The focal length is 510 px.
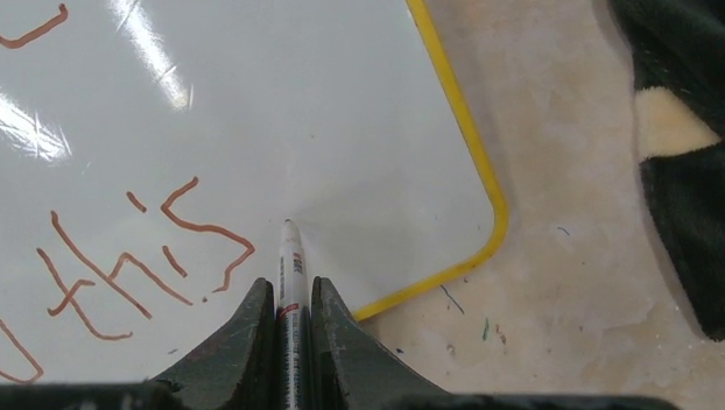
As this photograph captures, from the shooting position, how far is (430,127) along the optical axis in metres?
0.215

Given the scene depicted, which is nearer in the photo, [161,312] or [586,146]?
[161,312]

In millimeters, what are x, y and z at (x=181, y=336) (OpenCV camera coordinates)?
(-90, 65, 239)

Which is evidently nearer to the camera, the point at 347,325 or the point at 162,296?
the point at 347,325

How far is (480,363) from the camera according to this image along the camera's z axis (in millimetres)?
250

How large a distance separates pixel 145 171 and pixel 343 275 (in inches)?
3.95

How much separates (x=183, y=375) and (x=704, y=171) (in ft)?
0.861

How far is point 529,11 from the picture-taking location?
1.103ft

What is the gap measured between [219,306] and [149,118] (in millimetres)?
94

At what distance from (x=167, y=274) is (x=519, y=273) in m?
0.174

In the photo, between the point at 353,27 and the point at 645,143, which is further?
the point at 645,143

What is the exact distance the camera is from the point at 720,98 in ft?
0.828

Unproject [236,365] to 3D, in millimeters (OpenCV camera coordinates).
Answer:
(-21, 27, 83)

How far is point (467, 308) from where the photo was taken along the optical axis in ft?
0.864

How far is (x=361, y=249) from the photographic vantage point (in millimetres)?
233

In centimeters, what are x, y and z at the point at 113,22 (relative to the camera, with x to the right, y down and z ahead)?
(-9.4, -6.9, 18.4)

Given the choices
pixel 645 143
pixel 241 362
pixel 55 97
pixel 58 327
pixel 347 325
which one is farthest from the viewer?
pixel 645 143

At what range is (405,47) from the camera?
0.658 feet

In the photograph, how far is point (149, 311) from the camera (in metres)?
0.232

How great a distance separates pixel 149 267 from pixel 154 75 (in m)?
0.087

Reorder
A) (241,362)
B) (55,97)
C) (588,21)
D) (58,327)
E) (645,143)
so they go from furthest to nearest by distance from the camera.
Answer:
(588,21) → (645,143) → (58,327) → (55,97) → (241,362)

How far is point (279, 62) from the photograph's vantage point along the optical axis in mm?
197

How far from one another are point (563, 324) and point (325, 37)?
0.564 ft
